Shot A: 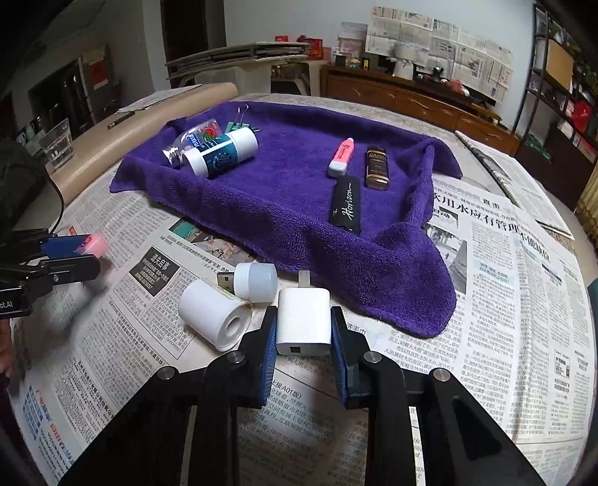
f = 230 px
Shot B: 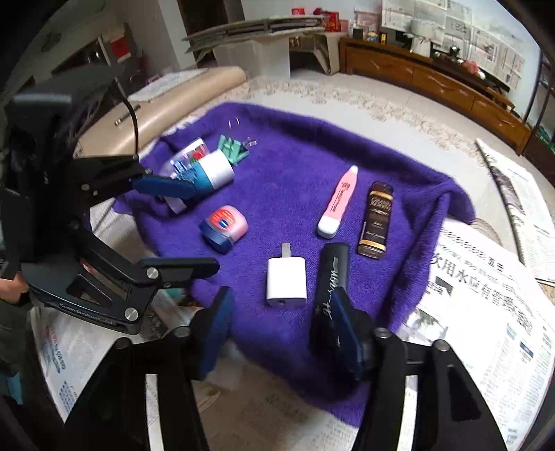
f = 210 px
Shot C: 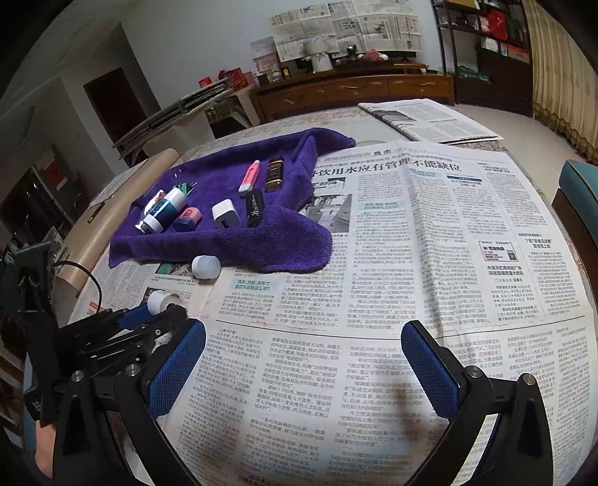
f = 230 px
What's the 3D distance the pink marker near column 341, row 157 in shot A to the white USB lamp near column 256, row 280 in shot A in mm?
156 mm
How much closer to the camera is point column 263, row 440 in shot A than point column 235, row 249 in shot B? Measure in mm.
94 mm
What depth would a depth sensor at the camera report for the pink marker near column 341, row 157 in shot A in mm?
210 mm
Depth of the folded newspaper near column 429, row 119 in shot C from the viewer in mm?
327 mm
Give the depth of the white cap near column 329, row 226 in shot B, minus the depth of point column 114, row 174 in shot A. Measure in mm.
-89 mm
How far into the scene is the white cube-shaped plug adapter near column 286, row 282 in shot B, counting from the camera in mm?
132 mm
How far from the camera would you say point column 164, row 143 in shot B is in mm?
240 mm
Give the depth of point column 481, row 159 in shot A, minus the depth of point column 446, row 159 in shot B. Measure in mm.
57 mm
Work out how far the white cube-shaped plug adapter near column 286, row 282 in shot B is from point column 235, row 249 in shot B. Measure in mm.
66 mm
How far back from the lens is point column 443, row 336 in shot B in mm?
120 mm
